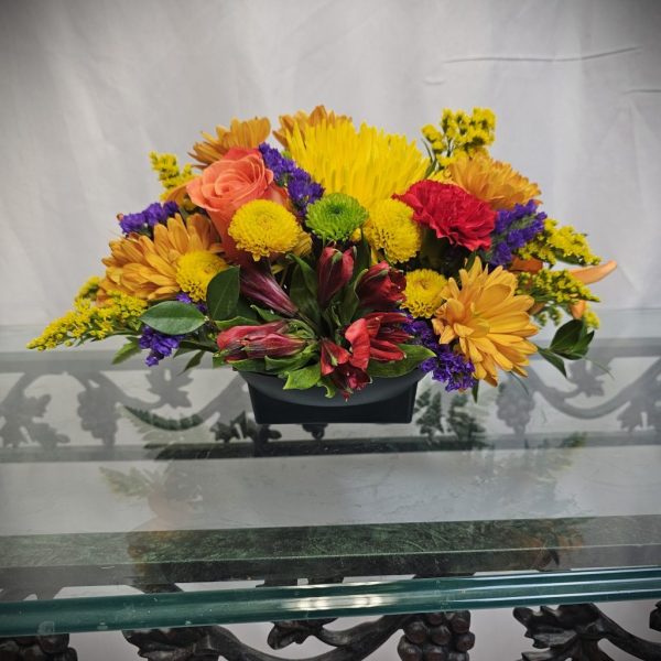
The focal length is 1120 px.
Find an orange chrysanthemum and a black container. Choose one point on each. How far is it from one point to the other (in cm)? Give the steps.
Orange chrysanthemum: pixel (487, 321), depth ~ 75.7 cm
Black container: pixel (333, 409), depth ~ 87.4 cm
Gap in the image plane ~ 12.4 cm
Depth gap = 87.4 - 75.7 = 11.7 cm
Straight-line distance = sqrt(gap in the image plane**2 + depth gap**2) = sqrt(12.4**2 + 11.7**2) = 17.0 cm
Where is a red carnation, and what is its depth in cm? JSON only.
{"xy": [452, 213], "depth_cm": 75.0}
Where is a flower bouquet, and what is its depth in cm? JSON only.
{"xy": [342, 260], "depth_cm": 73.4}
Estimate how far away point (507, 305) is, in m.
0.753
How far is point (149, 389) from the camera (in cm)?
104.5
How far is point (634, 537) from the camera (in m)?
0.767
